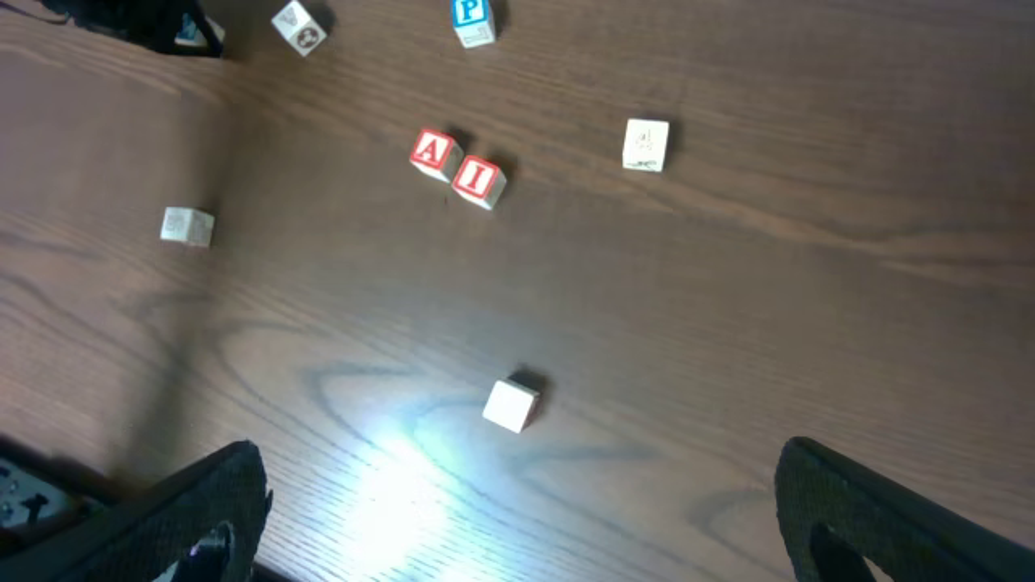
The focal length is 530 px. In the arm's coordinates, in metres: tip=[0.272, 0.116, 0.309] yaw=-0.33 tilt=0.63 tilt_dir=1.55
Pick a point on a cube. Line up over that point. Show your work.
Cube: pixel (479, 180)
Spot straight below the gripper: (602, 401)
Gap right in the picture: about -0.090 m
Gap up in the picture: about 0.171 m
Picture right, in the arm's axes = (cos(yaw), sin(yaw)) = (cos(-0.33), sin(-0.33)) = (0.946, -0.324)
Picture up, in the arm's axes = (-sin(yaw), cos(yaw)) = (0.324, 0.946)
Move = gap right * picture right + gap up * picture up = -0.090 * (0.946, -0.324) + 0.171 * (0.324, 0.946) = (-0.030, 0.191) m
Target = tip + move = (0.272, 0.116) + (-0.030, 0.191) = (0.242, 0.307) m
Distance to move = sqrt((-0.030)^2 + 0.191^2) = 0.193 m
Already lined up (within 0.02 m)? 0.193 >= 0.02, so no
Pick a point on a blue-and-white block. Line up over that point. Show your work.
Blue-and-white block: pixel (469, 29)
Spot straight below the gripper: (602, 401)
Gap right in the picture: about -0.103 m
Gap up in the picture: about 0.307 m
Picture right, in the arm's axes = (cos(yaw), sin(yaw)) = (cos(-0.33), sin(-0.33)) = (0.946, -0.324)
Picture up, in the arm's axes = (-sin(yaw), cos(yaw)) = (0.324, 0.946)
Move = gap right * picture right + gap up * picture up = -0.103 * (0.946, -0.324) + 0.307 * (0.324, 0.946) = (0.002, 0.324) m
Target = tip + move = (0.272, 0.116) + (0.002, 0.324) = (0.274, 0.440) m
Distance to move = sqrt(0.002^2 + 0.324^2) = 0.324 m
Already lined up (within 0.02 m)? 0.324 >= 0.02, so no
